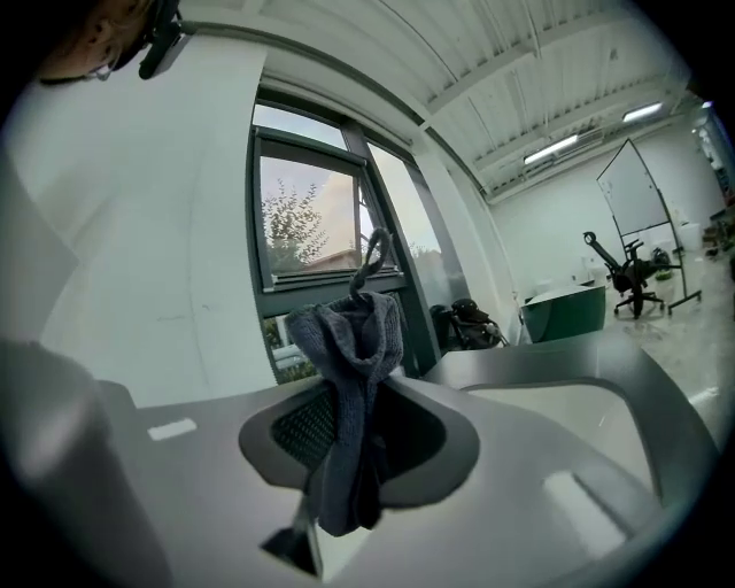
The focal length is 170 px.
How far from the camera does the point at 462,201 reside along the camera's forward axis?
1478 mm

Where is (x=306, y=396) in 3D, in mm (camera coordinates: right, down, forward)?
(-27, 51, 72)

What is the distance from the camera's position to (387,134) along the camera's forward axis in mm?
1349

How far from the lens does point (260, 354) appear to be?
235 millimetres

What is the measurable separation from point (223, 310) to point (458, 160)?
331.2 centimetres

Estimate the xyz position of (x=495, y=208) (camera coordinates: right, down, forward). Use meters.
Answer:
(2.911, -1.806, 3.072)

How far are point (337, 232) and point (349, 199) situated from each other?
11.83 inches

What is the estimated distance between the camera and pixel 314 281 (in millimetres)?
616

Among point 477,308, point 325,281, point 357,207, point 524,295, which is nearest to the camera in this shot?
point 325,281

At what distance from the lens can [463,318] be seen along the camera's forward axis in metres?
1.223

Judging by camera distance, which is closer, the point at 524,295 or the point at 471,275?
the point at 471,275

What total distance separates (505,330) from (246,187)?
2.008 metres

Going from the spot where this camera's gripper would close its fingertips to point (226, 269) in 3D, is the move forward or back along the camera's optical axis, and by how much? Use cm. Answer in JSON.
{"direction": "forward", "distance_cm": 12.6}

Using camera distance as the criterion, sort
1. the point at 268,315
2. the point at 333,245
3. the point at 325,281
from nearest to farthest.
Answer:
the point at 268,315
the point at 325,281
the point at 333,245

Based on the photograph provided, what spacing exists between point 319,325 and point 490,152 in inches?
154.14

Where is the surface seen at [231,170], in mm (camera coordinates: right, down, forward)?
(-277, -250, 264)

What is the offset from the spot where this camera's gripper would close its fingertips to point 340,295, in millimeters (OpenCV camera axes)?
(-86, -30, 569)

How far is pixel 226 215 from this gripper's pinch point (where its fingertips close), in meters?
0.335

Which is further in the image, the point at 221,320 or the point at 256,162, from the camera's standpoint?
the point at 256,162

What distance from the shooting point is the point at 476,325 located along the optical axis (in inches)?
44.92

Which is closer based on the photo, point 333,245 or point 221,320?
point 221,320

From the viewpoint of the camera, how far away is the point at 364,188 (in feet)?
3.410

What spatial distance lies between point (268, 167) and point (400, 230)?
0.798 m

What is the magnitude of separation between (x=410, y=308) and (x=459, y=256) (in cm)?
90.5

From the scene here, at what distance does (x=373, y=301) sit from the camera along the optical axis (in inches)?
3.81

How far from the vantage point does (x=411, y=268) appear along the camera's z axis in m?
0.947

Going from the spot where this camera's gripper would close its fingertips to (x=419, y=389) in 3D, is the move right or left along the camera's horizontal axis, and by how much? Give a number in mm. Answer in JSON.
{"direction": "right", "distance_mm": 35}
